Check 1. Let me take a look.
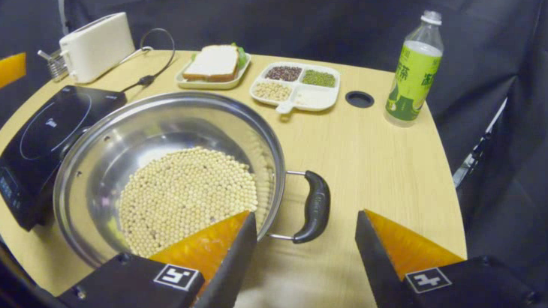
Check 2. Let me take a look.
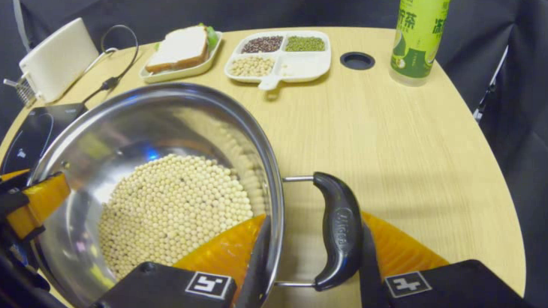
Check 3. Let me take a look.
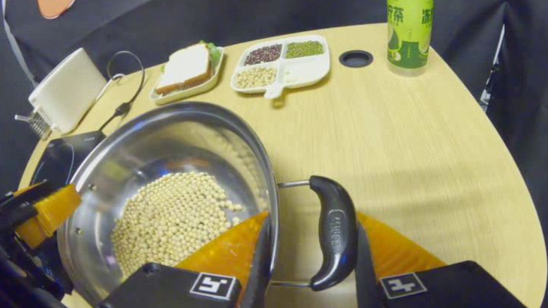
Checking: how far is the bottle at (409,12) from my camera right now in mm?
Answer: I'd estimate 209 millimetres.
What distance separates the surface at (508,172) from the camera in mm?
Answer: 166 millimetres from the camera.
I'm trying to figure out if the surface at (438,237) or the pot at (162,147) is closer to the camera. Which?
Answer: Should be the surface at (438,237).
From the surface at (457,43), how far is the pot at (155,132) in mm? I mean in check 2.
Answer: roughly 764 millimetres
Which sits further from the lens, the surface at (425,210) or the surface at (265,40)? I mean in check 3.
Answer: My answer is the surface at (265,40).
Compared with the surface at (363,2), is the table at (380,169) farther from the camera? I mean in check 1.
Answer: no
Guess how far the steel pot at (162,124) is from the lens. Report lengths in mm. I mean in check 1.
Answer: Roughly 317 millimetres.
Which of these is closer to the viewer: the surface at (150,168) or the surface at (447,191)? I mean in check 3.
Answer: The surface at (447,191), by the look of it.
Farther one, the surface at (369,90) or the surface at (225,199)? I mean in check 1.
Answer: The surface at (369,90) sits farther back.
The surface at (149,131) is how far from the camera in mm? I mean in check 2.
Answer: The surface at (149,131) sits about 233 millimetres away.
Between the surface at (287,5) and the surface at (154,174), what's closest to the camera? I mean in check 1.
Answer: The surface at (154,174) is closer to the camera.
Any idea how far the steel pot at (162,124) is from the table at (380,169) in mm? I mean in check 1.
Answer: Roughly 316 millimetres in a straight line.
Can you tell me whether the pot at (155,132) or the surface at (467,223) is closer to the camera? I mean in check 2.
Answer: The surface at (467,223), by the look of it.
